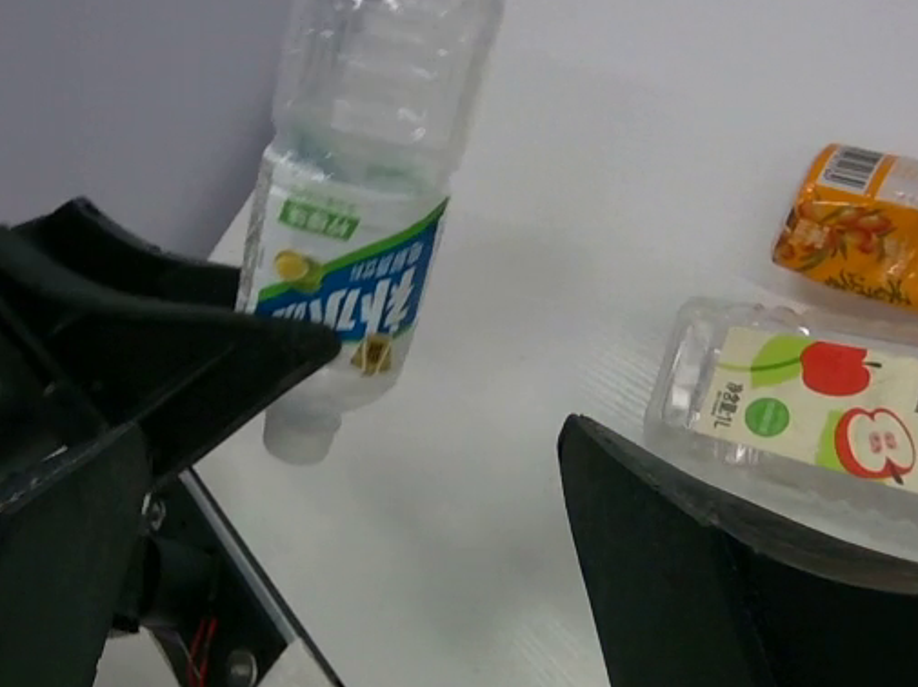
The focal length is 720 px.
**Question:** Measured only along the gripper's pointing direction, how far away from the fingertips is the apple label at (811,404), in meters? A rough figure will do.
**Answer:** Estimated 0.08 meters.

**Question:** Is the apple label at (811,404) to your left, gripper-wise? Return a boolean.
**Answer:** false

